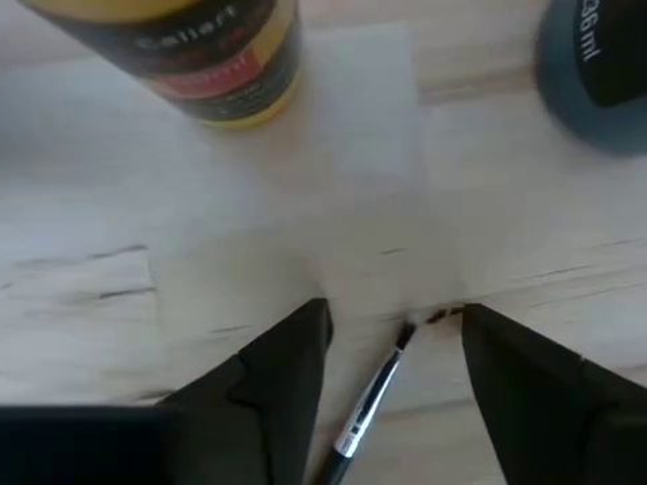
farther object (the point at (537, 218) | the point at (589, 385)) = point at (537, 218)
farther object (the point at (356, 369) | the point at (525, 464)) = point at (356, 369)
farther object (the point at (564, 446) | the point at (371, 150)) = point at (371, 150)
lens-to-point at (227, 103) distance (cm) = 7.9
